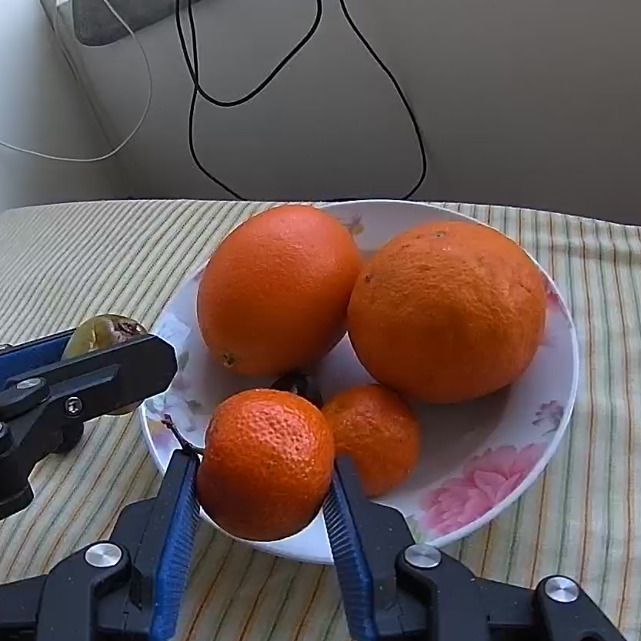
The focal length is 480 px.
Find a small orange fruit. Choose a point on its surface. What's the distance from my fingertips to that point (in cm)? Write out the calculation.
Where the fingertips would meet: at (259, 478), depth ≈ 12.9 cm
Small orange fruit: at (267, 465), depth ≈ 10.1 cm
Ahead = object depth - fingertip depth = 10.1 - 12.9 = -2.8 cm
Right of the fingertips ≈ 0.1 cm
Down from the fingertips ≈ -1.1 cm
Straight-line distance = sqrt(ahead^2 + right^2 + down^2) = sqrt((-2.8)^2 + 0.1^2 + (-1.1)^2) = 3.0 cm
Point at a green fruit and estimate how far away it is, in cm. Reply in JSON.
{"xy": [105, 330], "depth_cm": 14.7}
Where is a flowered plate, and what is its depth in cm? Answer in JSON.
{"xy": [485, 449], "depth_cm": 14.8}
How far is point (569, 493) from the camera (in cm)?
14.3
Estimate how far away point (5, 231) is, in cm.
43.5
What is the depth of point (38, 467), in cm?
22.4
